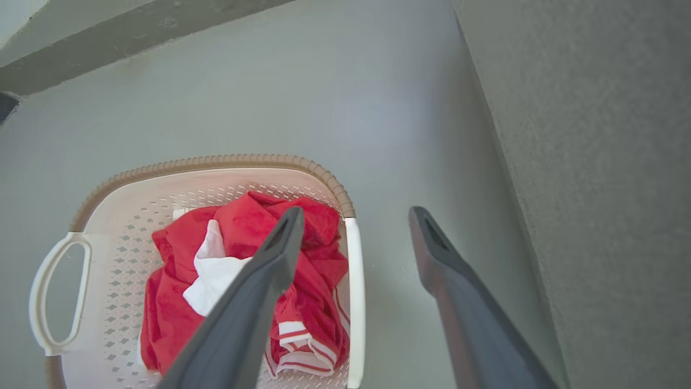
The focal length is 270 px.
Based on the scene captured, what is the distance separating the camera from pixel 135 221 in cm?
27.5

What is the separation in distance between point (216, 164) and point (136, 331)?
211 mm

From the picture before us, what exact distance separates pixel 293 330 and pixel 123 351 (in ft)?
0.634

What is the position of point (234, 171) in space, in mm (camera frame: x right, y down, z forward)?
(-100, -19, 233)

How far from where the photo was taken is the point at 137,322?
27.5 centimetres

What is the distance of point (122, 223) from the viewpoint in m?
0.268

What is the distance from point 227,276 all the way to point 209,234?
0.147ft

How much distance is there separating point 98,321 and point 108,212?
4.23 inches

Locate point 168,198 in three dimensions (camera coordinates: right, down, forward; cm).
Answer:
(-18.8, 0.6, 27.4)

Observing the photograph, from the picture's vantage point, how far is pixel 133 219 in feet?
0.896

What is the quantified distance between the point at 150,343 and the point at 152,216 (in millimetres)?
128

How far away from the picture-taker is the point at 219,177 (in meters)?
0.242

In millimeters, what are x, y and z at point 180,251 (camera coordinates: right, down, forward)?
(-171, 60, 268)

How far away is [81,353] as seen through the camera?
0.228 metres

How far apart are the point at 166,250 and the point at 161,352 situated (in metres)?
0.099

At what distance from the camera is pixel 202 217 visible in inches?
10.67

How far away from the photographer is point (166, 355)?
0.243 m

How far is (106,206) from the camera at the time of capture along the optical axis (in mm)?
252
